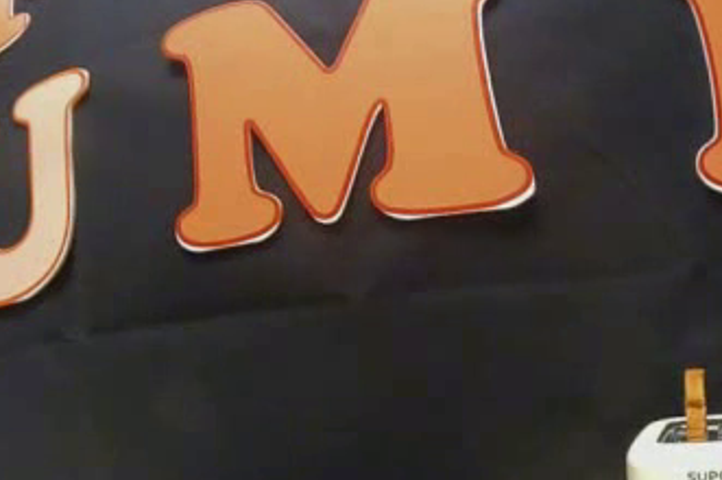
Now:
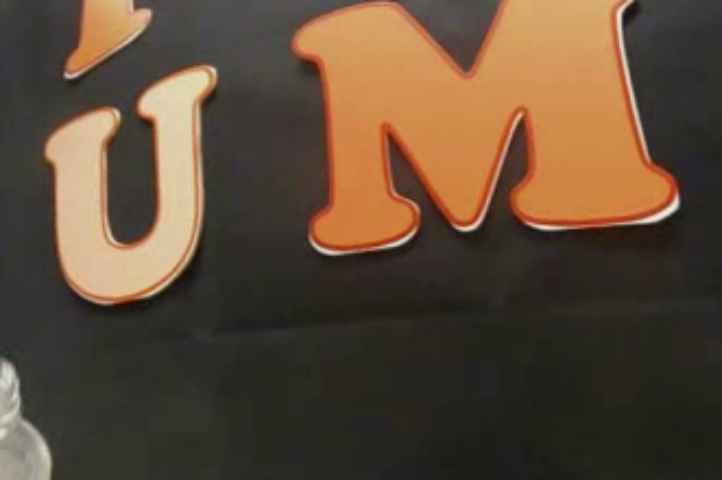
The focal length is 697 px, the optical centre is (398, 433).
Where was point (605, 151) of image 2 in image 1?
[462, 140]
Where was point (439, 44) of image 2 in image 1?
[303, 40]
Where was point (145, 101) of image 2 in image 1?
[19, 105]
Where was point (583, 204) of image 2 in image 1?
[441, 192]
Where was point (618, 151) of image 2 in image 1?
[475, 139]
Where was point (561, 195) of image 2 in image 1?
[419, 184]
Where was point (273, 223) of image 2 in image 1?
[142, 222]
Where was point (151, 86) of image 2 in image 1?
[26, 90]
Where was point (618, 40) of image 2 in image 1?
[478, 30]
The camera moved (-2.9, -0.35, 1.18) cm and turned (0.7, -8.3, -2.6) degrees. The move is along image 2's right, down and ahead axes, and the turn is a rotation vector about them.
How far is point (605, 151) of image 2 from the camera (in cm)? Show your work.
In image 1: (462, 140)
Lens distortion: too large to triangulate
Depth ≈ 54.0 cm
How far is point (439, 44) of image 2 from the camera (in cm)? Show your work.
In image 1: (303, 40)
Lens distortion: too large to triangulate
Depth ≈ 59.1 cm
